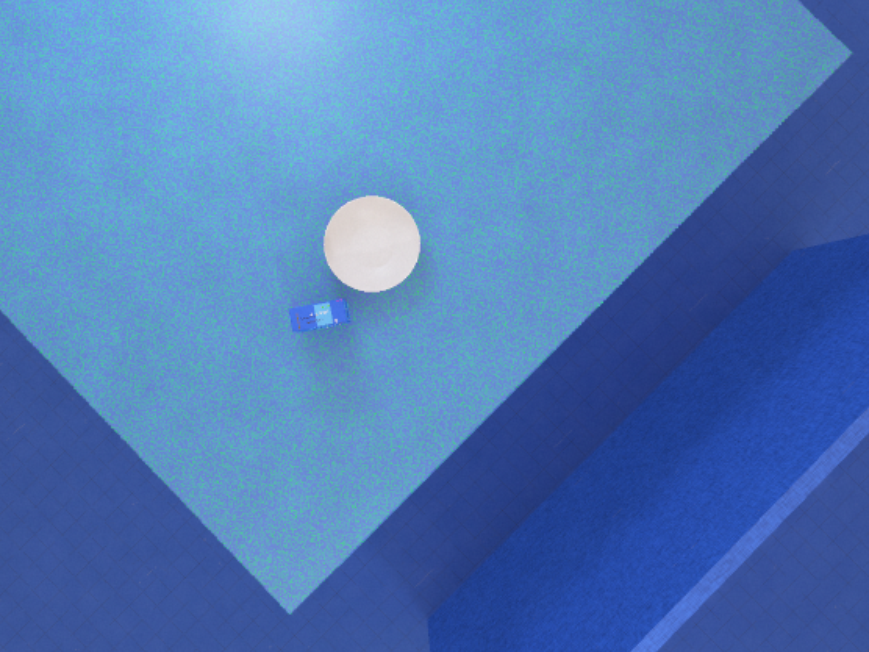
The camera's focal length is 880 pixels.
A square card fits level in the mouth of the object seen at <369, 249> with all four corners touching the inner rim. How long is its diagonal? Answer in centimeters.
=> around 11.5 centimeters
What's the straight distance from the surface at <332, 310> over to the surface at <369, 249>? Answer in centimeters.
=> around 12.0 centimeters
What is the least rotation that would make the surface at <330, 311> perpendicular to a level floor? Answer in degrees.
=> around 90 degrees
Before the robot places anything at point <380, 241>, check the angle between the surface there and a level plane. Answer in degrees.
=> around 0 degrees
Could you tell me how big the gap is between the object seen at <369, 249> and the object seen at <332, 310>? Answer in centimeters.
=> around 1.7 centimeters
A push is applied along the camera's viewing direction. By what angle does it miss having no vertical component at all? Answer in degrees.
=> around 88 degrees
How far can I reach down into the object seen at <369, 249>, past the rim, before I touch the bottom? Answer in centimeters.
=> around 3.1 centimeters
